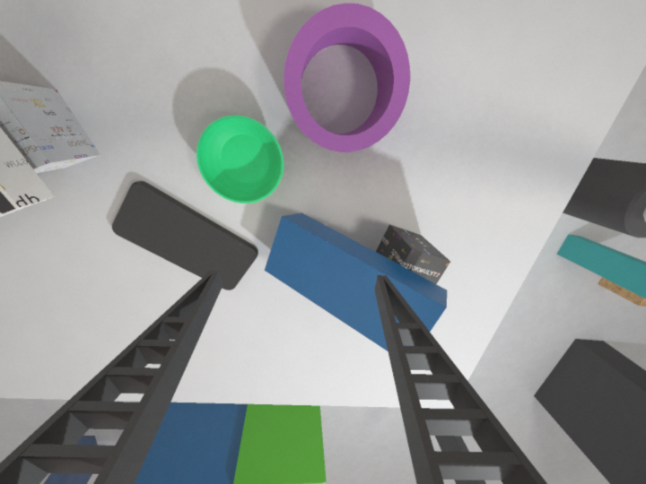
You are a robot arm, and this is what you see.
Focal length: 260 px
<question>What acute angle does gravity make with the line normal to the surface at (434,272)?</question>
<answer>0°.</answer>
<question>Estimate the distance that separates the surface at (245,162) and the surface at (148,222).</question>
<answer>0.127 metres.</answer>
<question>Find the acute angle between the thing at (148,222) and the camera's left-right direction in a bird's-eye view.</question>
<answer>37°.</answer>
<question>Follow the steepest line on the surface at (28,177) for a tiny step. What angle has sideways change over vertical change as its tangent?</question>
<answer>16°.</answer>
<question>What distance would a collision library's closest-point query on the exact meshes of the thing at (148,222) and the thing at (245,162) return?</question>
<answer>0.044 metres.</answer>
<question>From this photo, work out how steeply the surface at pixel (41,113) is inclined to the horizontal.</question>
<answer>90°.</answer>
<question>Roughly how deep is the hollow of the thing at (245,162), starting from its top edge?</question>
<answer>0.022 metres.</answer>
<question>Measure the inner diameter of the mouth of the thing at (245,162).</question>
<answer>0.076 metres.</answer>
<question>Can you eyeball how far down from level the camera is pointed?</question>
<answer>65°.</answer>
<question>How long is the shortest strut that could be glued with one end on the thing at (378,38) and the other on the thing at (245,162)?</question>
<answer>0.023 metres.</answer>
